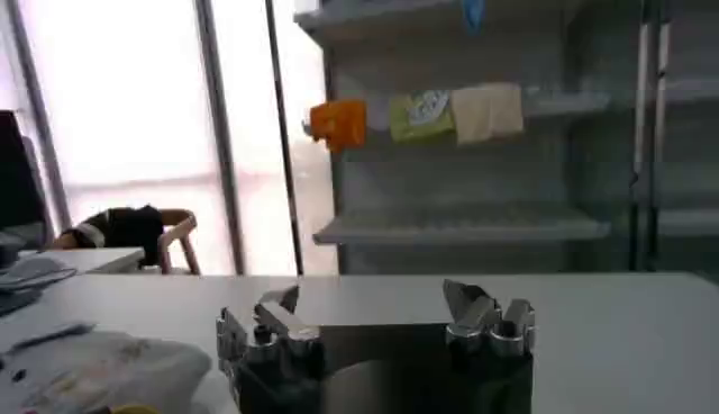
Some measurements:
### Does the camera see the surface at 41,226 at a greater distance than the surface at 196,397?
Yep.

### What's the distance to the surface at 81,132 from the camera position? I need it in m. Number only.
2.17

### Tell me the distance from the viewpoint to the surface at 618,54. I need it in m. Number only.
0.96

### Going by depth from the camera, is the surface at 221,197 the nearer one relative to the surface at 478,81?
Nope.

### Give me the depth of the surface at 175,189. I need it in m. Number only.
2.11

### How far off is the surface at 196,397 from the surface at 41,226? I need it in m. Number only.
1.14

